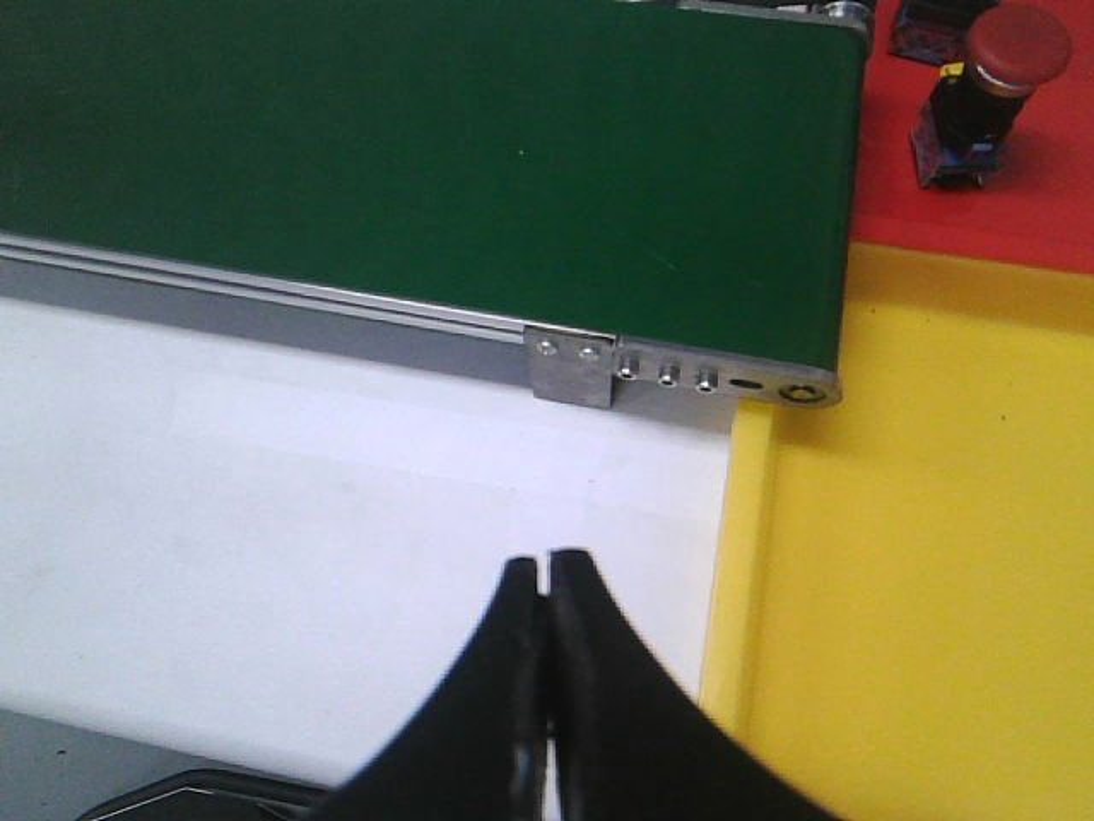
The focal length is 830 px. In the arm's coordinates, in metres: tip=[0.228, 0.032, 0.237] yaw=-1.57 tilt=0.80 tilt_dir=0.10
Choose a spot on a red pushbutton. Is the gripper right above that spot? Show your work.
Red pushbutton: pixel (1019, 43)
Where the gripper would land: (618, 719)
Error right in the picture ≈ 0.167 m
Error up in the picture ≈ 0.224 m
Picture right, in the arm's axes = (cos(yaw), sin(yaw)) = (cos(-1.57), sin(-1.57)) = (0.001, -1.000)
Picture up, in the arm's axes = (-sin(yaw), cos(yaw)) = (1.000, 0.001)
Move = error right × picture right + error up × picture up = 0.167 × (0.001, -1.000) + 0.224 × (1.000, 0.001) = (0.224, -0.167) m
Target = tip + move = (0.228, 0.032) + (0.224, -0.167) = (0.452, -0.135) m
Length of the move = √(0.224² + (-0.167)²) = 0.279 m
Lined up (within 0.02 m)? 0.279 ≥ 0.02, so no
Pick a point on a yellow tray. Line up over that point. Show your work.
Yellow tray: pixel (901, 649)
Where the gripper would land: (618, 719)
Error right in the picture ≈ 0.107 m
Error up in the picture ≈ 0.021 m
Picture right, in the arm's axes = (cos(yaw), sin(yaw)) = (cos(-1.57), sin(-1.57)) = (0.001, -1.000)
Picture up, in the arm's axes = (-sin(yaw), cos(yaw)) = (1.000, 0.001)
Move = error right × picture right + error up × picture up = 0.107 × (0.001, -1.000) + 0.021 × (1.000, 0.001) = (0.021, -0.107) m
Target = tip + move = (0.228, 0.032) + (0.021, -0.107) = (0.249, -0.075) m
Length of the move = √(0.021² + (-0.107)²) = 0.109 m
Lined up before the move (within 0.02 m)? 0.109 ≥ 0.02, so no
